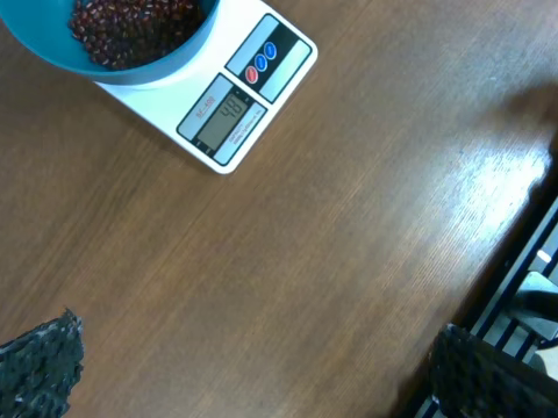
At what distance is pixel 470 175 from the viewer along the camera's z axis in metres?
0.377

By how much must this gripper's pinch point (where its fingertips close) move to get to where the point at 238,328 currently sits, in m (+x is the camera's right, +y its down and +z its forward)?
(-0.032, 0.076, 0.251)

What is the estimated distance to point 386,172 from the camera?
0.370m

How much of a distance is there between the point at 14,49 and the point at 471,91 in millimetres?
450

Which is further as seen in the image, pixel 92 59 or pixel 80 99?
pixel 80 99

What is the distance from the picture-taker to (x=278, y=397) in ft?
1.129

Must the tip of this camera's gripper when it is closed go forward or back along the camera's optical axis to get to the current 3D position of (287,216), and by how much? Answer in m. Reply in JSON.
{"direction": "forward", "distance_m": 0.263}

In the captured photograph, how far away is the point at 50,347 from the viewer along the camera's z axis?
3.11 inches

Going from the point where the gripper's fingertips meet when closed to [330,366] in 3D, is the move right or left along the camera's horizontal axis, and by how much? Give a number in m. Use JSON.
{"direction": "right", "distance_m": 0.052}

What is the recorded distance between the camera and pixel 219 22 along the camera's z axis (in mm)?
343

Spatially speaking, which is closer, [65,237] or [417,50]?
[65,237]

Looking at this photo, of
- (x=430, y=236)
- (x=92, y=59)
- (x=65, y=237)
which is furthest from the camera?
(x=430, y=236)

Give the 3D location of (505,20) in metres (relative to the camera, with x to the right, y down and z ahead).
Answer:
(0.232, -0.194, 0.394)

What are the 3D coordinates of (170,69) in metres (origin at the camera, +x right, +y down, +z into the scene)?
(-0.084, -0.108, 0.288)

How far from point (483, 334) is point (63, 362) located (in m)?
0.363

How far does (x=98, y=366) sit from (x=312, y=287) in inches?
8.17

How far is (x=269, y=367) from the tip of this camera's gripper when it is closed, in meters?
0.274

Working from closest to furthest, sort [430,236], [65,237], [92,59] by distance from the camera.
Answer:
[92,59], [65,237], [430,236]

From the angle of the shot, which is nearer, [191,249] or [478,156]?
[191,249]

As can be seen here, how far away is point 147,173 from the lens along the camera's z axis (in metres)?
0.350

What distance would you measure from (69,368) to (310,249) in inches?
11.10

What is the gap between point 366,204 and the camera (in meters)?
0.366

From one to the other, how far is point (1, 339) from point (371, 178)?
0.372 m

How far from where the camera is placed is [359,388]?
1.152ft

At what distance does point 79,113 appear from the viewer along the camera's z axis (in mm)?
350

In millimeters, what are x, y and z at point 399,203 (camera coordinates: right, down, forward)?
(115, -5, 368)

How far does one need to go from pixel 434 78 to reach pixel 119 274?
1.180 ft
